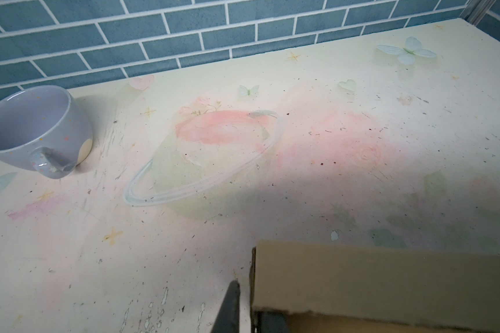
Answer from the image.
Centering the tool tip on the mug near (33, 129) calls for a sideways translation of 13in to the left.
